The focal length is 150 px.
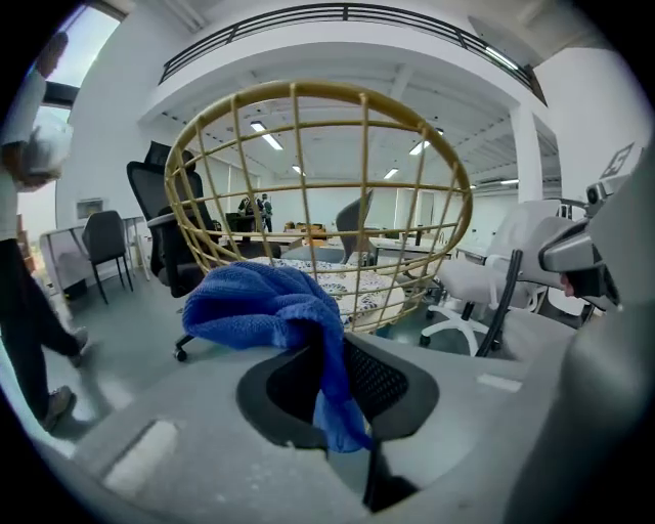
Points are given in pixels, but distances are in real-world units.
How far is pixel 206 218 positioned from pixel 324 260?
793 mm

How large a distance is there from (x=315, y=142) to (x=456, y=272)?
13.654 ft

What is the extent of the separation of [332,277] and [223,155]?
4912mm

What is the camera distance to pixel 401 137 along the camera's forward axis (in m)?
2.689

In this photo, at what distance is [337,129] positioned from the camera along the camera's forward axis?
2695 millimetres

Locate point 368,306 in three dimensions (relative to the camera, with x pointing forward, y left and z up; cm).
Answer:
(29.9, -8.0, -9.3)

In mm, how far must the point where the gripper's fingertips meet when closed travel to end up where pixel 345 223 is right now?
612

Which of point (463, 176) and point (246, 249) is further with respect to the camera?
point (246, 249)

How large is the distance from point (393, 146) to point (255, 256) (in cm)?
420.7

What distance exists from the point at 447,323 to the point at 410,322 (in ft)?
0.803

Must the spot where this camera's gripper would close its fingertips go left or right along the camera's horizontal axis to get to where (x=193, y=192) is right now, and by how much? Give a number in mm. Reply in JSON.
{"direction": "left", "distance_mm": 859}

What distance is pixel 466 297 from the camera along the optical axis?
0.522 m

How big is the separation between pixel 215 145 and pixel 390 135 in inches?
162.59

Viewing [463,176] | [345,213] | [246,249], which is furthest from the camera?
[246,249]

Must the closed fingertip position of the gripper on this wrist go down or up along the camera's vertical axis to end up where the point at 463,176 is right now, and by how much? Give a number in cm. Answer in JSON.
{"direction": "up", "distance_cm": 13.3}

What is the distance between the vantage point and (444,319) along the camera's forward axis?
91.3 cm

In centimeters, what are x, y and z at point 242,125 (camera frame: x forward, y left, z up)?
(232.7, 178.6, 277.2)

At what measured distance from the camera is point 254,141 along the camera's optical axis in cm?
313.1

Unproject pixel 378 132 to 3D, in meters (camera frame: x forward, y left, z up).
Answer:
(2.636, -1.029, 2.688)

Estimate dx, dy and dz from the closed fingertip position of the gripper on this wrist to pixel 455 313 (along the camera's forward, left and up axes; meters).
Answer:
(0.705, -0.817, -0.296)

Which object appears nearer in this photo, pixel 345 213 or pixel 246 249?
pixel 345 213

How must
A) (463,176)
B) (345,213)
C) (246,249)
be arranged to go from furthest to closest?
(246,249) > (345,213) > (463,176)

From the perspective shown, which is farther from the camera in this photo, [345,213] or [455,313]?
[455,313]

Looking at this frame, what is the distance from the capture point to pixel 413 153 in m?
2.795

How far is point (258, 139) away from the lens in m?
3.034

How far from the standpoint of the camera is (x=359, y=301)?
0.333m

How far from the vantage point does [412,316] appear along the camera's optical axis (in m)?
1.017
